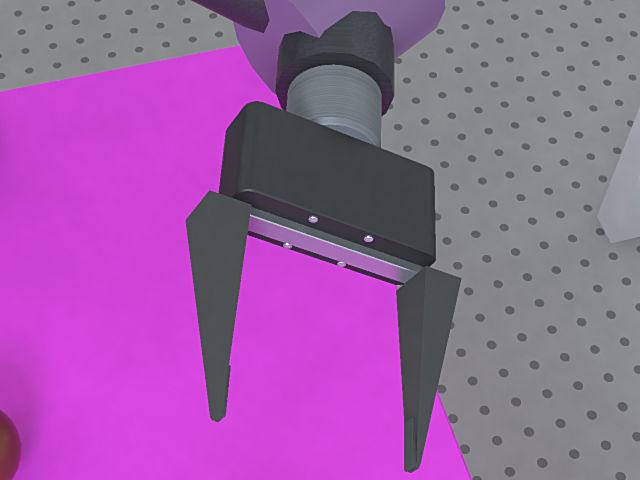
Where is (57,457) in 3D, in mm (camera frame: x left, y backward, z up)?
(180, -763, -149)

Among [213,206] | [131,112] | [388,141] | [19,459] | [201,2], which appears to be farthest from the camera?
[388,141]

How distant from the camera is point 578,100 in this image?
74.49 inches

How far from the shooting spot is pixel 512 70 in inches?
75.90

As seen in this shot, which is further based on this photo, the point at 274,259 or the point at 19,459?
the point at 274,259

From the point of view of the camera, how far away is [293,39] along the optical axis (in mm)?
656

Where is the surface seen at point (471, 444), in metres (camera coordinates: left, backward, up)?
(-0.209, -1.530, -0.282)

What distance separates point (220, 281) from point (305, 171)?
8.7 cm

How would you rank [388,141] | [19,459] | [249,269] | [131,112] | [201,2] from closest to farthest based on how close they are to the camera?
[201,2] < [19,459] < [249,269] < [131,112] < [388,141]

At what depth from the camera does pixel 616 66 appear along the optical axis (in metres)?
1.94

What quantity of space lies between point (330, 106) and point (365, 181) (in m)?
0.05

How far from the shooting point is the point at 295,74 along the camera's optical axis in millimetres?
651

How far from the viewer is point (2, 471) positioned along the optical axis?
0.71 m

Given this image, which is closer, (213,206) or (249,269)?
(213,206)

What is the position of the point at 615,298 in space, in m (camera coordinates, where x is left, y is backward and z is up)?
(-0.444, -1.669, -0.088)

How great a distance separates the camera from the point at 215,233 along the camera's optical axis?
0.55 metres

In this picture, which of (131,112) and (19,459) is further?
(131,112)

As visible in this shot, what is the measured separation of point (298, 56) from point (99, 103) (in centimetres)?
35.0

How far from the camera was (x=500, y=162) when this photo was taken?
1.81 metres

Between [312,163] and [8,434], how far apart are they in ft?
0.93

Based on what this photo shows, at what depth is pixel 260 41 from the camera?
0.69m

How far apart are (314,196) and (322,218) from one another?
0.49 inches

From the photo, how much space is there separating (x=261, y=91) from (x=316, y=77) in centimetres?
32.6
